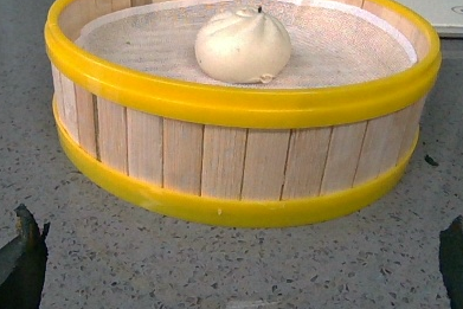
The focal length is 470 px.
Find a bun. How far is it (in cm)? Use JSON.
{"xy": [243, 44], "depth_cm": 27.1}
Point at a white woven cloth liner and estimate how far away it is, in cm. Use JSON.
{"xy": [137, 38], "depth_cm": 32.9}
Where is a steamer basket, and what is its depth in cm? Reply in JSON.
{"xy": [220, 156], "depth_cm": 19.4}
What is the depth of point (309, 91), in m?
0.184
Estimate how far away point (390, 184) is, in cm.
23.4
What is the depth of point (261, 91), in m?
0.182
